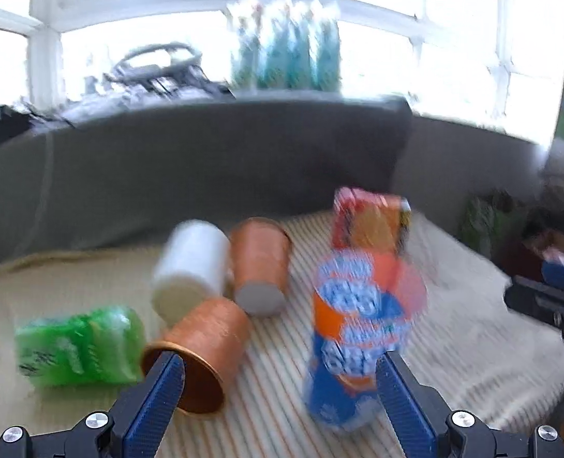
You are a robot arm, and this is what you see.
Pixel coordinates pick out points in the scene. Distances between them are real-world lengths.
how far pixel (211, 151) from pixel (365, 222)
roughly 251 mm

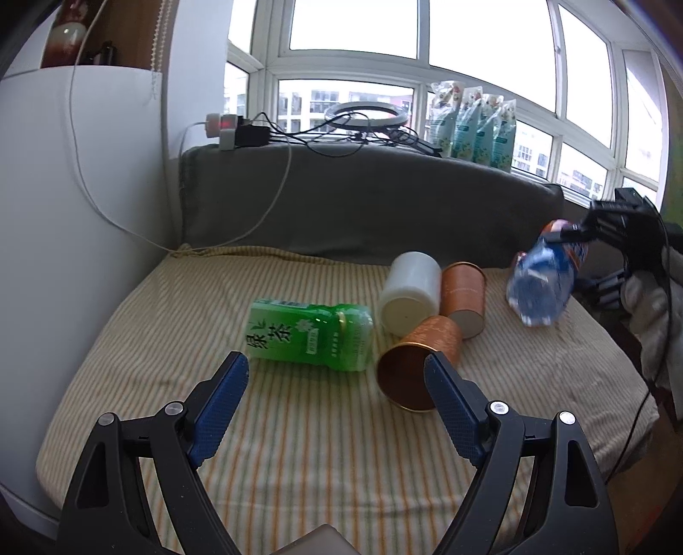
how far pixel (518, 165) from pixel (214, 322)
roughly 1594 mm

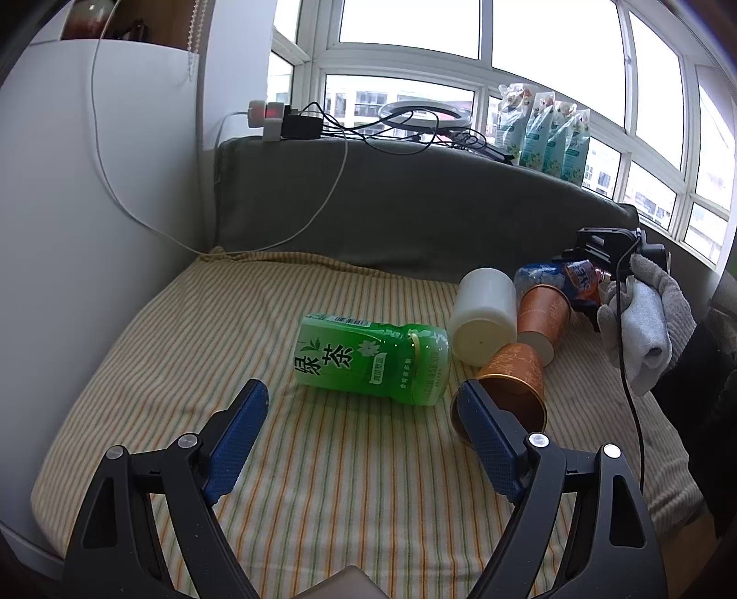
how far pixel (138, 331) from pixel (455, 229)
roughly 476 mm

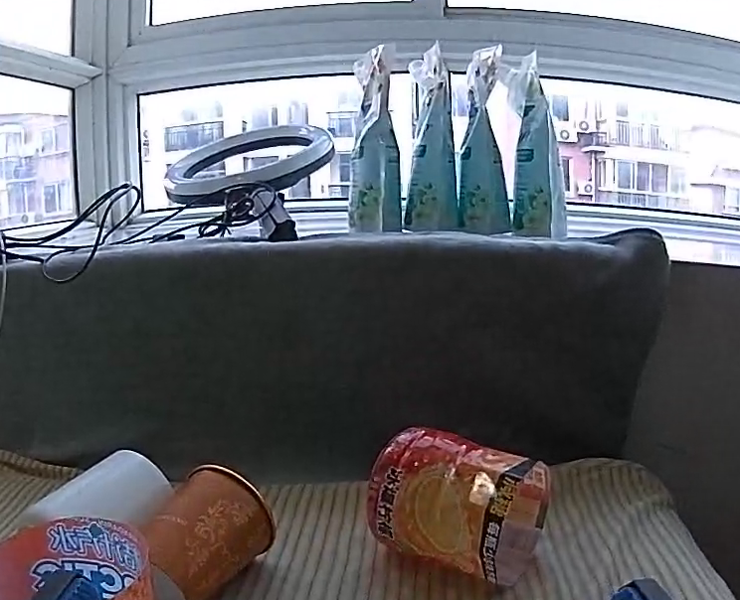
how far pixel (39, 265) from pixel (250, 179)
roughly 305 mm

